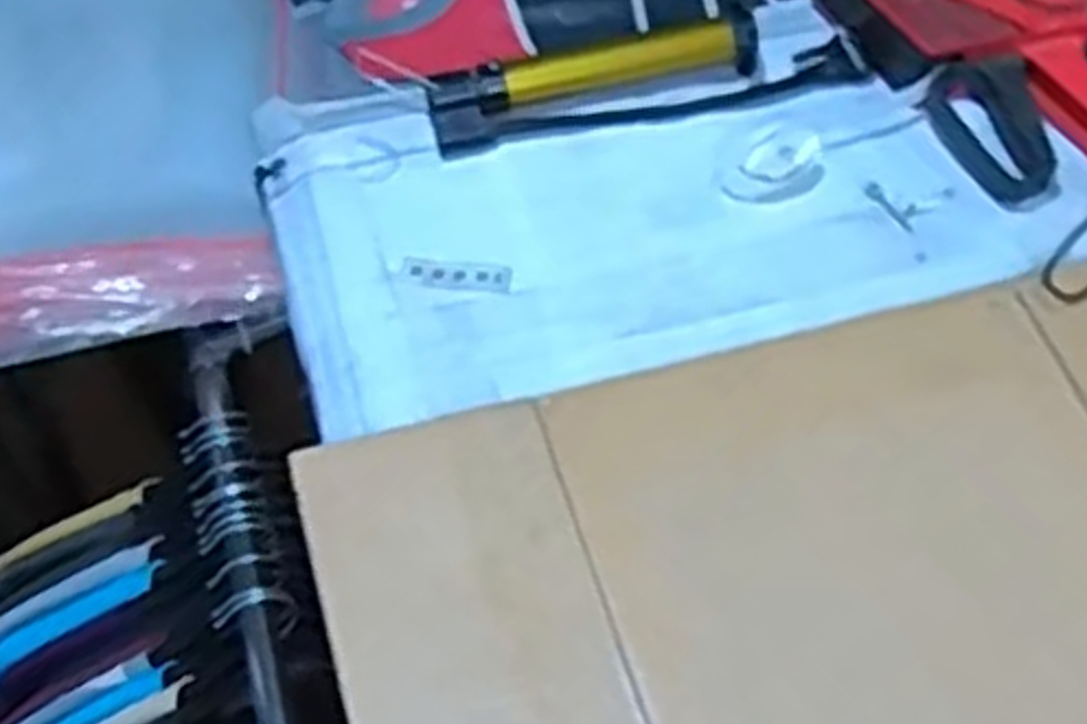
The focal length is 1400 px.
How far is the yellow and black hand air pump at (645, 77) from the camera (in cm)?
81.7
